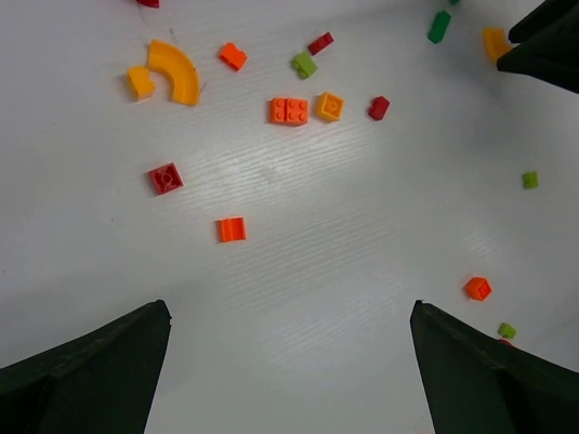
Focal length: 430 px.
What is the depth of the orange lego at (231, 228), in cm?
30.3
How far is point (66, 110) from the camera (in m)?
0.247
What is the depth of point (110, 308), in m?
0.268
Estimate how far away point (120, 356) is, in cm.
11.2
